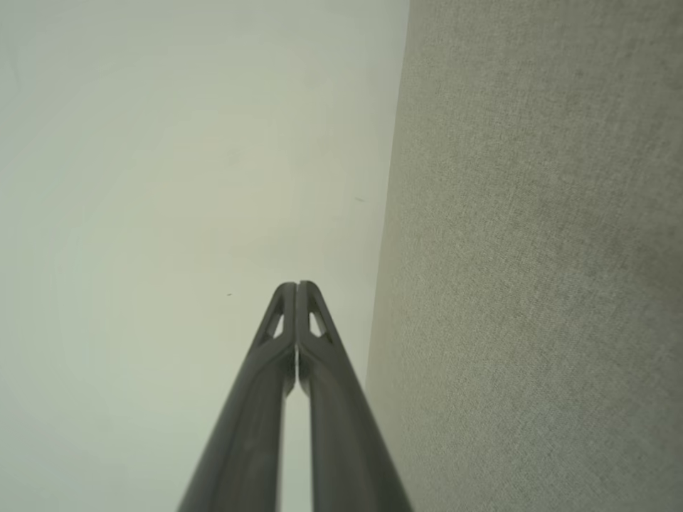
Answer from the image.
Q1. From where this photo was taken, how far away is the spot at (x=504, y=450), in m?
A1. 0.200 m

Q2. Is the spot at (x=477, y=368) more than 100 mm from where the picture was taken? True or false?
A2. True

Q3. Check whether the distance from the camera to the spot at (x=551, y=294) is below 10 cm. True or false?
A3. False

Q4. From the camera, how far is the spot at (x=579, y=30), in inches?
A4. 6.1 in

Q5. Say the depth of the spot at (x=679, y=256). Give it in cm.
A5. 12.0 cm

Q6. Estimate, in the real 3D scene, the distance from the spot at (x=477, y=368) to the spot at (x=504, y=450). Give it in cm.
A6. 4.9 cm

